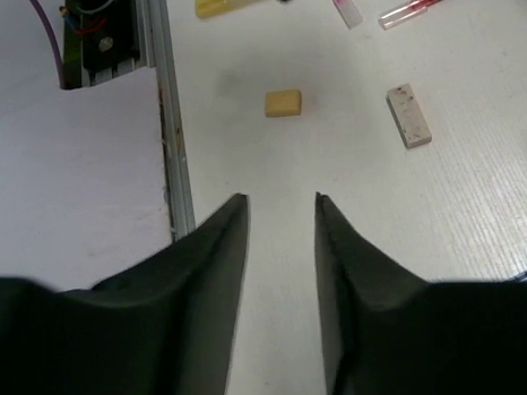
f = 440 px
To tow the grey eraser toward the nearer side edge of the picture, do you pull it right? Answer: Yes.
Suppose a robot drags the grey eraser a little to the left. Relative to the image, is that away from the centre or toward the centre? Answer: Toward the centre.
